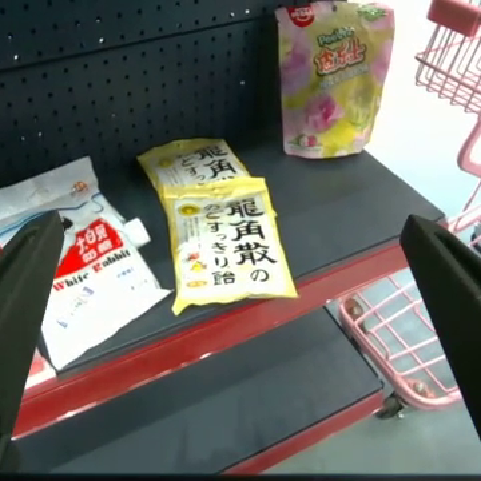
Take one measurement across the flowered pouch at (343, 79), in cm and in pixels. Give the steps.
Physical size ≈ 15.0 cm
Edges: (281, 79), (384, 79)
Apparent size = 384 − 281 = 103 px
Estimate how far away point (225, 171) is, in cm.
59.5
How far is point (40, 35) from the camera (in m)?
0.477
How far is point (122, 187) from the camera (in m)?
0.603
